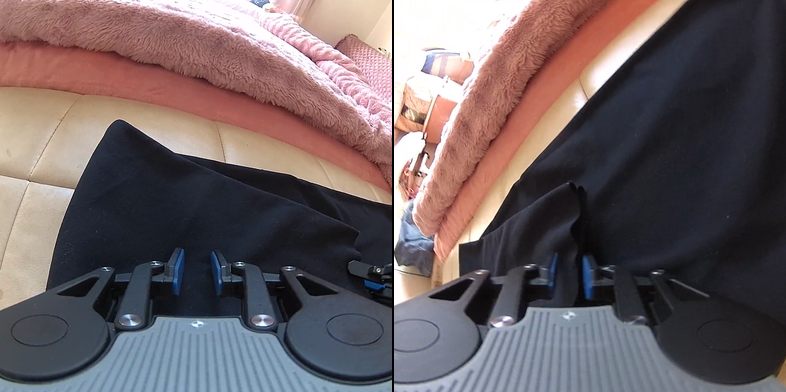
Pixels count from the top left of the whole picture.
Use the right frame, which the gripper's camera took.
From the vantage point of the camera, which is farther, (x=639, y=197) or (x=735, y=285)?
(x=639, y=197)

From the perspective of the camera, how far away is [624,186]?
0.488 feet

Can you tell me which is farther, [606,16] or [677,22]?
[606,16]

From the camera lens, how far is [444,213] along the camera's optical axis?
1.884 feet

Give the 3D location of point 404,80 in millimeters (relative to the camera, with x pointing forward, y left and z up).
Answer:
(1106, 1389, 912)

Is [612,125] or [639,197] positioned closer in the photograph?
[639,197]

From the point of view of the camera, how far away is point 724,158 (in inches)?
4.00

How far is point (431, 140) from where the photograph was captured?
5.450ft

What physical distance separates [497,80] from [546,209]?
0.911 ft

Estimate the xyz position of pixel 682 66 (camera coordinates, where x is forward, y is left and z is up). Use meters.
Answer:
(0.117, -0.060, 0.082)

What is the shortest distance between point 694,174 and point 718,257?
1.80 inches

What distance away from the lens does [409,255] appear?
1.042m

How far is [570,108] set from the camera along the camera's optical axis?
0.246 m

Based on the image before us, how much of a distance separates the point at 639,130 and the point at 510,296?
0.404 ft

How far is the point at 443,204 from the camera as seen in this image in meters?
0.521

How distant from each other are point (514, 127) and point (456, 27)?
211.9 cm

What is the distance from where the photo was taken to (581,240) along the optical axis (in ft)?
0.470

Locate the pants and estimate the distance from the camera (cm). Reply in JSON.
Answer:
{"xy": [694, 156], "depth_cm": 11.6}
